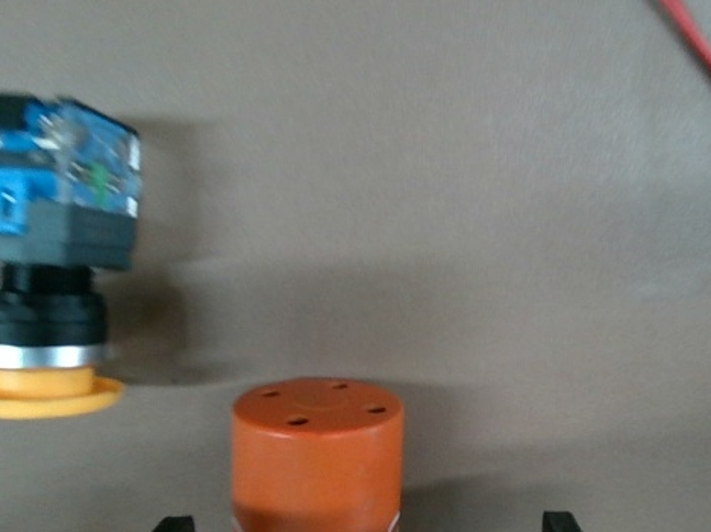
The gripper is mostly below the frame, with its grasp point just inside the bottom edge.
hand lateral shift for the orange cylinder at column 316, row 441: left 1.0 cm
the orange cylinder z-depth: 12.9 cm
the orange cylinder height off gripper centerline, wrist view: up 3.5 cm
